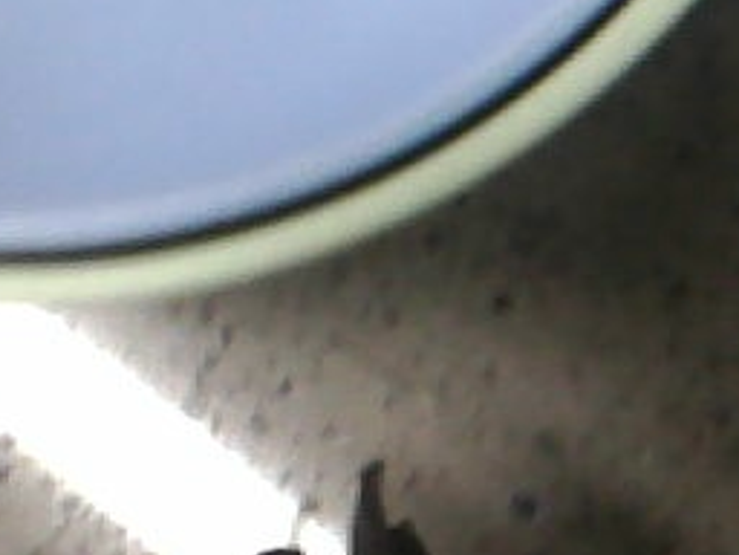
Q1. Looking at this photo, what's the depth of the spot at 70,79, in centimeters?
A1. 12.7 cm.

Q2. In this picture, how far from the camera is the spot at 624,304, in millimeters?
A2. 156 mm.

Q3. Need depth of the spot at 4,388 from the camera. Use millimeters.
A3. 160 mm.

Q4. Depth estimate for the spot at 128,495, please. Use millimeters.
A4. 158 mm.

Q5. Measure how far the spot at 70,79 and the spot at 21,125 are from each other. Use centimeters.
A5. 0.9 cm.

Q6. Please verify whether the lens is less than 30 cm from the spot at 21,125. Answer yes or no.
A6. Yes.

